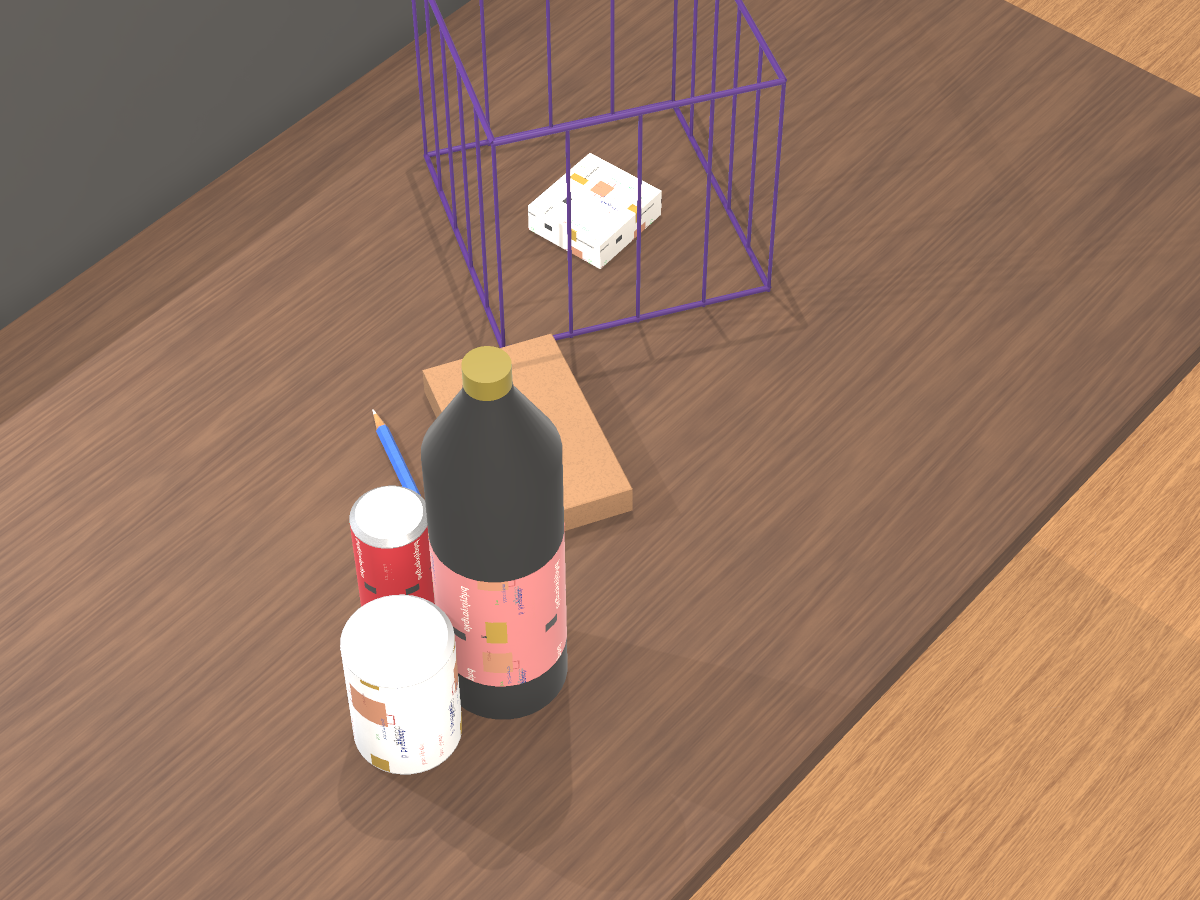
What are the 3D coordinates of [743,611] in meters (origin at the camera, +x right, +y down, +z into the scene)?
(0.102, 0.115, 1.634)

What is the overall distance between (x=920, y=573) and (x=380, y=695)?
1.376 ft

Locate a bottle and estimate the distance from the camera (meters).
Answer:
(498, 539), 1.424 meters

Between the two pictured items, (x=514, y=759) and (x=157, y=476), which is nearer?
(x=514, y=759)

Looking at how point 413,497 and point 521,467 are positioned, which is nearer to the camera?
point 521,467

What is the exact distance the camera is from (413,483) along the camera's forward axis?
170.1 cm

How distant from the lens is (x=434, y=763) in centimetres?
154.2

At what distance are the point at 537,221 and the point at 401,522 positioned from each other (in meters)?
0.433

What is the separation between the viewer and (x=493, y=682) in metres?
1.541

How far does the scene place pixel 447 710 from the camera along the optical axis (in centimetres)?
151.2

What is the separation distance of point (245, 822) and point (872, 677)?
0.440 m

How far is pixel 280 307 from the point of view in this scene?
1.831 m

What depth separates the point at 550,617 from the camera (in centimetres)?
151.3

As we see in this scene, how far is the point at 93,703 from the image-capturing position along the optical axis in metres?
1.584

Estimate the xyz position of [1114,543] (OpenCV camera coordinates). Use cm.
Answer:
(63.9, 11.6, 285.4)

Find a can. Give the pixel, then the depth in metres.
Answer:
(402,683), 1.464 metres

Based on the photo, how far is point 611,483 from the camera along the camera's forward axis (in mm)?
1677

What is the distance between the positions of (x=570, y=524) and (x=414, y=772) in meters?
0.236

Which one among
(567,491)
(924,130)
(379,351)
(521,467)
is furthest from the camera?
(924,130)
